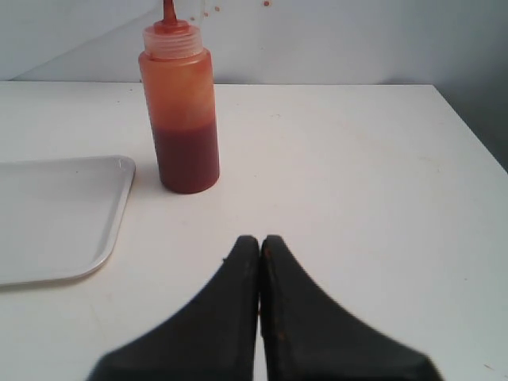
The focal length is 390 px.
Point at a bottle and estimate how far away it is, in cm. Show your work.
Pixel: (175, 63)
Edge pixels: (146, 102), (214, 90)
Size in pixels = √((214 − 146)² + (102 − 90)²) = 69 px
Physical size ≈ 7.2 cm
Depth = focal length × physical size ÷ size in pixels = 390 × 7.2 ÷ 69 = 40.7 cm
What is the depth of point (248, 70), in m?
0.79
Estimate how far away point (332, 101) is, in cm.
71.2
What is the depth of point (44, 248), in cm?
38.3
